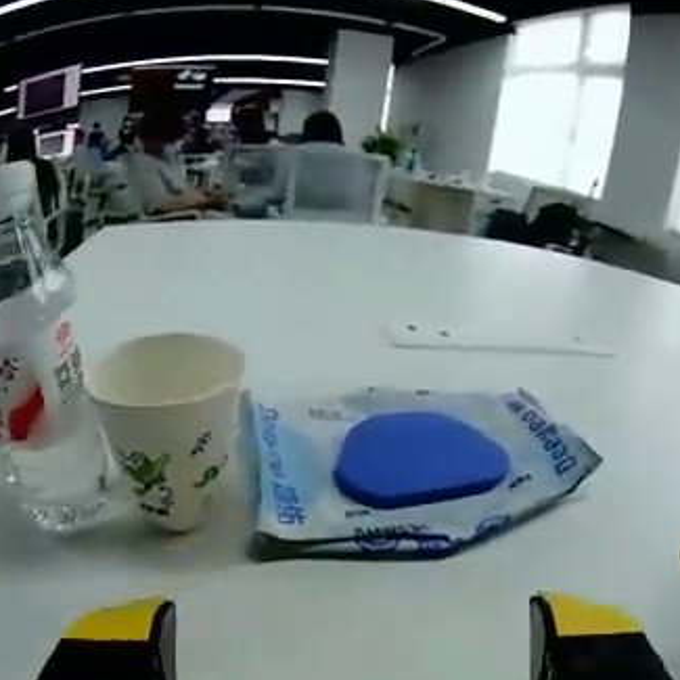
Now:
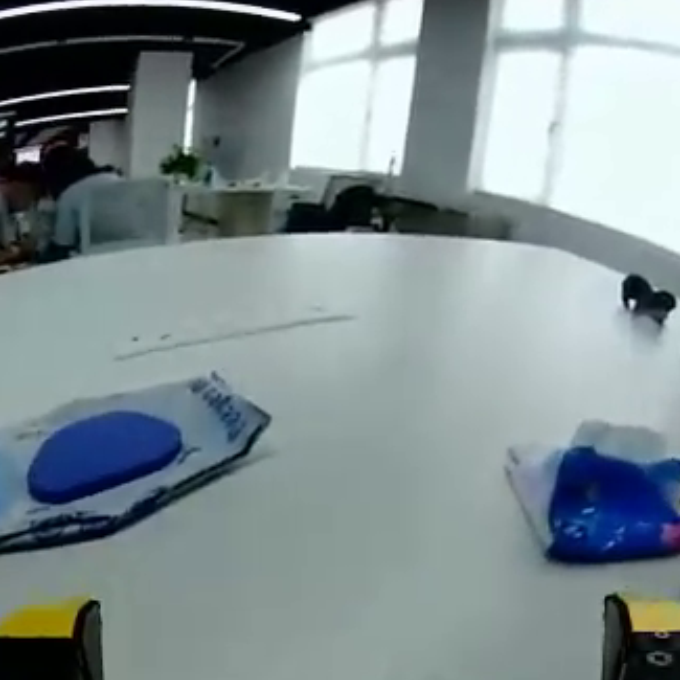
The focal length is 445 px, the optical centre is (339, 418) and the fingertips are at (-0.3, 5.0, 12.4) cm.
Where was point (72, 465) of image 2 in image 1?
[392, 466]
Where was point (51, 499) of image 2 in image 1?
[370, 502]
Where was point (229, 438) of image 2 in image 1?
[557, 471]
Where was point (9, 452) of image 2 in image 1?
[302, 431]
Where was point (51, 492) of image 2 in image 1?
[371, 494]
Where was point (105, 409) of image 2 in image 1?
[416, 406]
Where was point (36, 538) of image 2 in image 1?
[360, 549]
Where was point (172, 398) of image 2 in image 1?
[488, 411]
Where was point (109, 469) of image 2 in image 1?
[441, 482]
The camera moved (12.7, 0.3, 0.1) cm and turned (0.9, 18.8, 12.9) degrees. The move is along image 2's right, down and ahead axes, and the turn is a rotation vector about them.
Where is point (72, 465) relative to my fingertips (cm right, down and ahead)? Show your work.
In image 1: (392, 466)
Lens distortion: too large to triangulate
Estimated depth ≈ 24.7 cm
Right of the camera ≈ -17.1 cm
Down from the camera ≈ 3.0 cm
Offset = (right, down, depth) - fingertips = (-17.1, 3.0, 24.7) - (-0.3, 5.0, 12.4) = (-16.8, -2.0, 12.3) cm
Between the fingers? no
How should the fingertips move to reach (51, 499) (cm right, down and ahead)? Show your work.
In image 1: (370, 502)
Lens distortion: too large to triangulate
Estimated depth ≈ 22.6 cm
Right of the camera ≈ -17.5 cm
Down from the camera ≈ 4.9 cm
Offset = (right, down, depth) - fingertips = (-17.5, 4.9, 22.6) - (-0.3, 5.0, 12.4) = (-17.2, -0.1, 10.2) cm
Between the fingers? no
